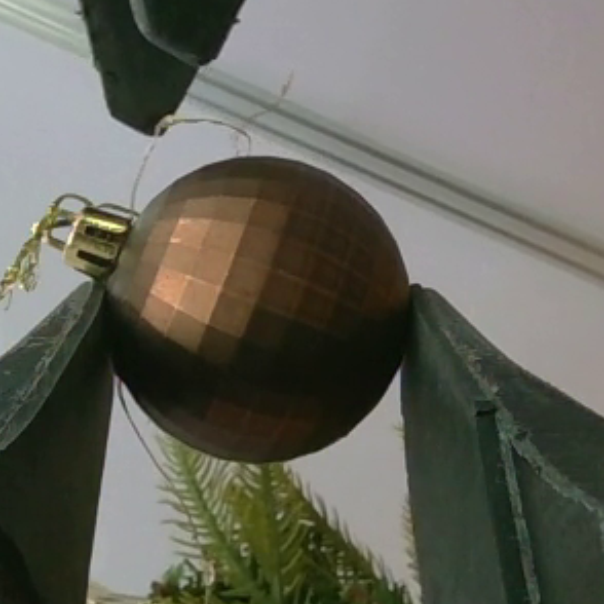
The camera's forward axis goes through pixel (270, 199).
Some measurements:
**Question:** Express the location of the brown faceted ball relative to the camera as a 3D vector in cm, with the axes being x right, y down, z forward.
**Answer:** -0.2, 1.1, 12.0

